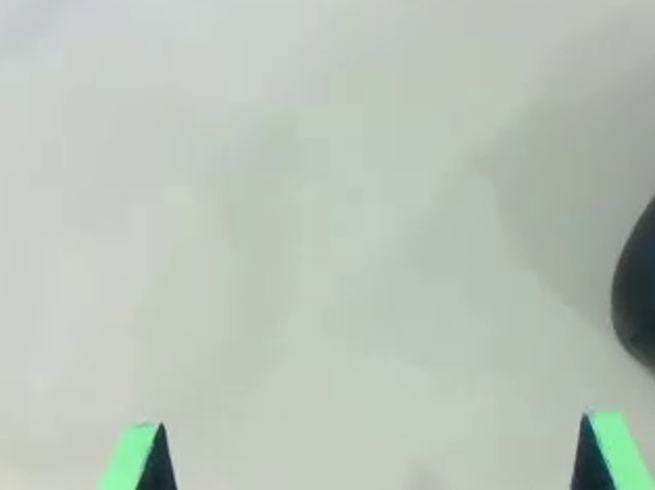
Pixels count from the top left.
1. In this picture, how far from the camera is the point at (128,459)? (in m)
0.125 m
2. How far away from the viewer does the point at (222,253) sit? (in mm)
379 mm
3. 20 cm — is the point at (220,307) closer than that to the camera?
no
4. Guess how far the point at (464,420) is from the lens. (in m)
0.331 m
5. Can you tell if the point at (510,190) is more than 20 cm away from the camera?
yes
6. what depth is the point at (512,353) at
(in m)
0.331 m
